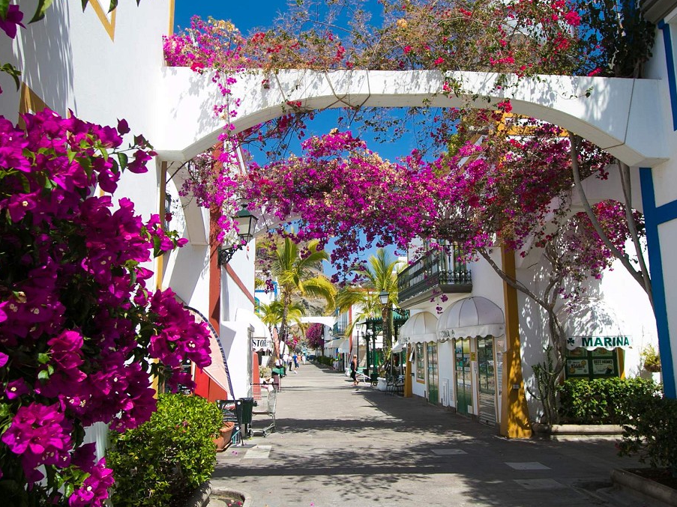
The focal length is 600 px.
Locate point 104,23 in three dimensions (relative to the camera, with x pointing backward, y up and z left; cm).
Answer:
(-556, 210, 214)

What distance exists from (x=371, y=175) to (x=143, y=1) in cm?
538

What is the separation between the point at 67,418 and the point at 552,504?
6933 millimetres

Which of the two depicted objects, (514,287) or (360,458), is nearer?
(360,458)

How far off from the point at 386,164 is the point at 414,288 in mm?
10085

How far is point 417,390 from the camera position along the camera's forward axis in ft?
79.4

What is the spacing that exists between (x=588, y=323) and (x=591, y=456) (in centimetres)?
352

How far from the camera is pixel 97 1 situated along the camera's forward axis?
5299 millimetres

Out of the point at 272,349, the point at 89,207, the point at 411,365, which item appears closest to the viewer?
the point at 89,207

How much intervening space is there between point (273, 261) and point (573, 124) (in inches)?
1041

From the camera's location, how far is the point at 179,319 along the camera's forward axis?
2914 millimetres

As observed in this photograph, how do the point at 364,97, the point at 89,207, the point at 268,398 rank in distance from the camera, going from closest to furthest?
the point at 89,207 → the point at 364,97 → the point at 268,398

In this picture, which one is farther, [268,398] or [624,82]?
[268,398]

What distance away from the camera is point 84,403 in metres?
2.40

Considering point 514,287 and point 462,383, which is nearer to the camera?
point 514,287

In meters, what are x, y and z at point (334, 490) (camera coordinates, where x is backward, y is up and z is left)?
(-8.54, -3.36, 0.05)

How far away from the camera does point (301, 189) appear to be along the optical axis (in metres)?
11.3

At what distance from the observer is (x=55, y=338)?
2.14m

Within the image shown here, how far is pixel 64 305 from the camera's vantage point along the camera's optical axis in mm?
2438

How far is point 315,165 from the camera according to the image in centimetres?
1112

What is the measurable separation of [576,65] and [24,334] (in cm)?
857

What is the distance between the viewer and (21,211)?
2.08 metres

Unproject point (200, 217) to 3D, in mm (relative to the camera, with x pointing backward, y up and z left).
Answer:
(-12101, 720, 2756)
